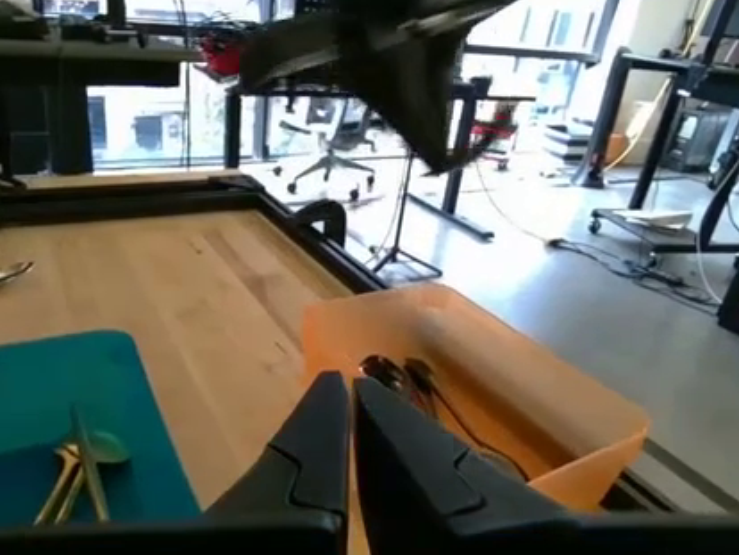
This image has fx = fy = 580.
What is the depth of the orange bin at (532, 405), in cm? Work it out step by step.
True size ≈ 20.5 cm
Edges: (320, 303), (632, 459)
Size in the image = √((632 − 320)² + (459 − 303)²) = 349 px
Depth = focal length × true size / size in the image = 580 × 20.5 / 349 = 34.1 cm
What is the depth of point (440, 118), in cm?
32.7
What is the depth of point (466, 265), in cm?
288.3
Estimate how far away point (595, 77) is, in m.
5.14
